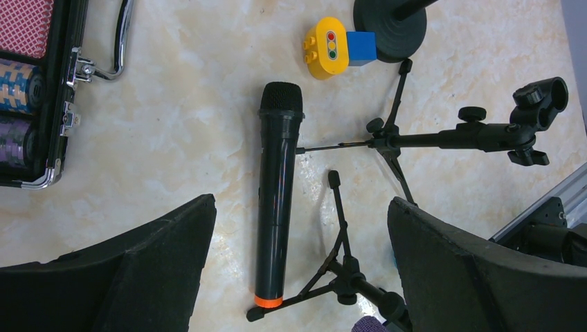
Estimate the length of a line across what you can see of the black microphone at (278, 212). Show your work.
Actual size ~ 23.9 cm
Edges: (276, 306), (282, 82)
Size in pixels = sqrt((282 - 276)**2 + (306 - 82)**2) = 224 px
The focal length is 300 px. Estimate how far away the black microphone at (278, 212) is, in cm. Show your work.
Distance from the camera = focal length * actual size / size in pixels = 300 * 23.9 / 224 = 32.0 cm
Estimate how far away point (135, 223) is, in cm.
29.7
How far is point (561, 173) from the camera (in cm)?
56.6
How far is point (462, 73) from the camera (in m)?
0.454
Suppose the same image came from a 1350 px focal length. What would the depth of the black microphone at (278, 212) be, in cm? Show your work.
Distance from the camera = focal length * actual size / size in pixels = 1350 * 23.9 / 224 = 144.0 cm
